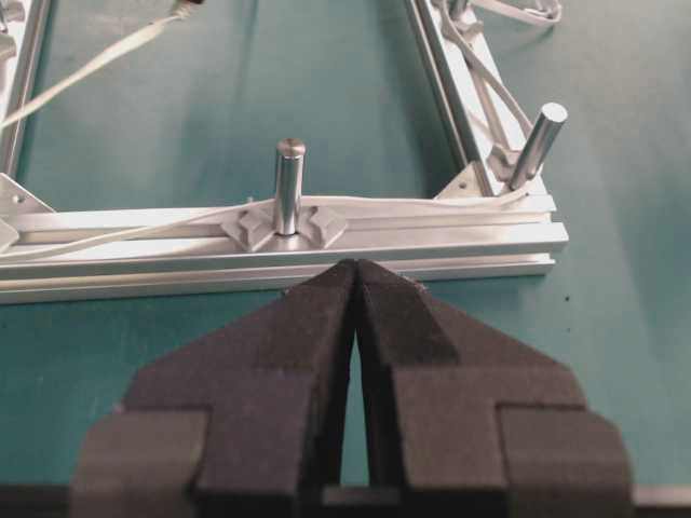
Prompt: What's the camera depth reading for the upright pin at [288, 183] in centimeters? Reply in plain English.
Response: Looking through the camera, the upright pin at [288, 183] is about 29.5 cm away.

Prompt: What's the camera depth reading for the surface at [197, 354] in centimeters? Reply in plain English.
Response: Looking through the camera, the surface at [197, 354] is about 9.0 cm away.

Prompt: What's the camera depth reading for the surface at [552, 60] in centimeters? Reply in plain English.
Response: Looking through the camera, the surface at [552, 60] is about 47.5 cm away.

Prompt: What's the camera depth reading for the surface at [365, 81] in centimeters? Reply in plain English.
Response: Looking through the camera, the surface at [365, 81] is about 44.0 cm away.

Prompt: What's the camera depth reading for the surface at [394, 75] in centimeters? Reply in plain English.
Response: Looking through the camera, the surface at [394, 75] is about 44.7 cm away.

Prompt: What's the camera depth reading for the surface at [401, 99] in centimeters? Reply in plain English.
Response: Looking through the camera, the surface at [401, 99] is about 43.3 cm away.

